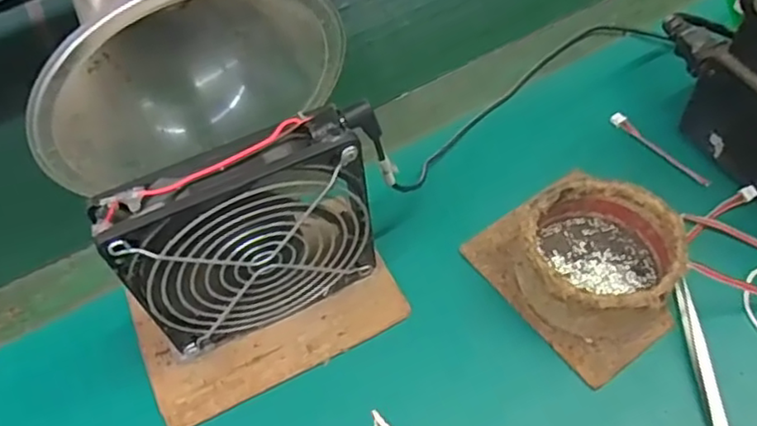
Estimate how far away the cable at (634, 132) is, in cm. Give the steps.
Opposite edges: (612, 115), (709, 184)
Actual size: about 7.9 cm
Size in the image = sqrt((709 - 612)^2 + (184 - 115)^2) = 119 px
Focal length: about 640 px
Distance = focal length * actual size / size in the image = 640 * 7.9 / 119 = 42.5 cm
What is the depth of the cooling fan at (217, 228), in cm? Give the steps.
Opposite edges: (96, 246), (381, 132)
Actual size: about 15.6 cm
Size in the image = sqrt((381 - 96)^2 + (246 - 132)^2) = 307 px
Distance = focal length * actual size / size in the image = 640 * 15.6 / 307 = 32.5 cm
